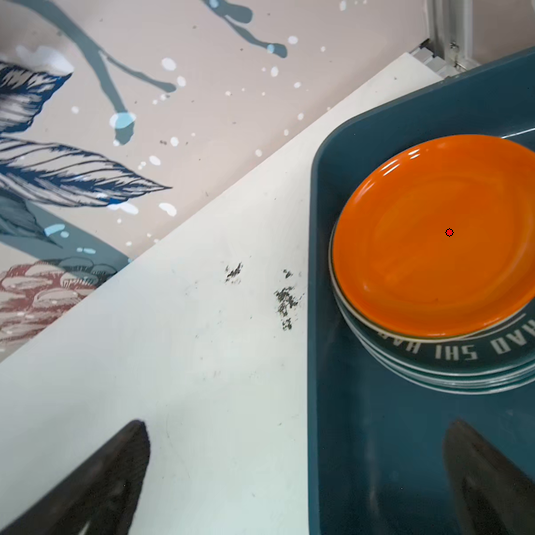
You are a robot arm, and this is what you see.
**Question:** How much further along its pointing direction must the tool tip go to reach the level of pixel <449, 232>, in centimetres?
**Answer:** 14.2 cm

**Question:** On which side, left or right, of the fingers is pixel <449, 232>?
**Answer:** right

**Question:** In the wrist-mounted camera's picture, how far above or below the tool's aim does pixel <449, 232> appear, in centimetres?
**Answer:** 0.7 cm up

